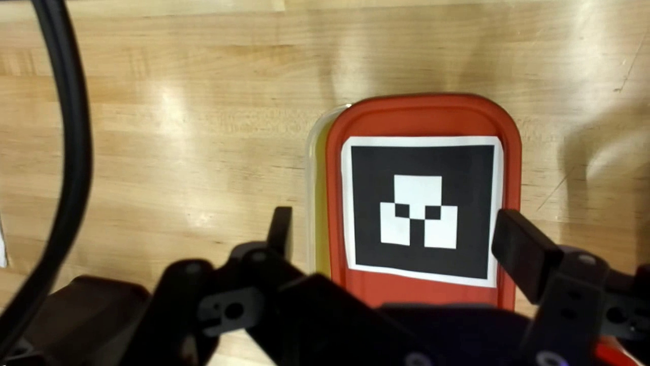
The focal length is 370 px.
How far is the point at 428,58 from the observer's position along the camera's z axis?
28.5 cm

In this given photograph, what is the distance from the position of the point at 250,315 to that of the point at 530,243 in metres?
0.100

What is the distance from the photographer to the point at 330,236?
0.836 ft

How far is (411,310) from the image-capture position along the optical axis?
0.095 meters

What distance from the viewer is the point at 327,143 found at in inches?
9.35

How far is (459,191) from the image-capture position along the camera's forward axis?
0.739 ft

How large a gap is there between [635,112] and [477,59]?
0.114 metres

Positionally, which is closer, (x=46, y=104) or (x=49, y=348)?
(x=49, y=348)

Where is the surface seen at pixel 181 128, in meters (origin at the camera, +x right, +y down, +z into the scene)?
(-0.136, -0.052, 0.351)

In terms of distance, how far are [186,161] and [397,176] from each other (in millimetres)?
218

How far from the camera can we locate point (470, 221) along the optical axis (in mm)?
228

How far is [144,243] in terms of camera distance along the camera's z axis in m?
0.393

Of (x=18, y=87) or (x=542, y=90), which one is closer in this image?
(x=542, y=90)

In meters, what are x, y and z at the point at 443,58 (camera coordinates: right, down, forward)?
(0.089, -0.095, 0.283)

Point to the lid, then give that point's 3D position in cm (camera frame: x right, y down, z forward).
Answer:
(426,114), at (6.0, -4.1, 22.0)

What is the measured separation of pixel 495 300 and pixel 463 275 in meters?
0.023

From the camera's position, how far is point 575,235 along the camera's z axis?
0.947 feet

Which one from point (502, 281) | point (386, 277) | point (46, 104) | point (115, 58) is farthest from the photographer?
point (46, 104)
